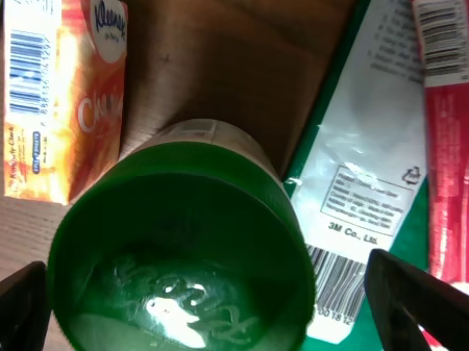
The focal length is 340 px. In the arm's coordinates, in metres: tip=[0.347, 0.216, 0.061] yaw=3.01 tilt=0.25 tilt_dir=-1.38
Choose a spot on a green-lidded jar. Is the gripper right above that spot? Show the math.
Green-lidded jar: pixel (180, 274)
Spot straight below the gripper: (199, 285)
Gap right in the picture ≈ -0.002 m
Gap up in the picture ≈ 0.011 m
Picture right, in the arm's axes = (cos(yaw), sin(yaw)) = (cos(3.01), sin(3.01)) = (-0.991, 0.131)
Picture up, in the arm's axes = (-sin(yaw), cos(yaw)) = (-0.131, -0.991)
Move = gap right · picture right + gap up · picture up = -0.002 · (-0.991, 0.131) + 0.011 · (-0.131, -0.991) = (0.001, -0.011) m
Target = tip + move = (0.347, 0.216) + (0.001, -0.011) = (0.348, 0.205) m
Length of the move = √(0.001² + (-0.011)²) = 0.011 m
Lined up (within 0.02 m)? 0.011 < 0.02, so yes
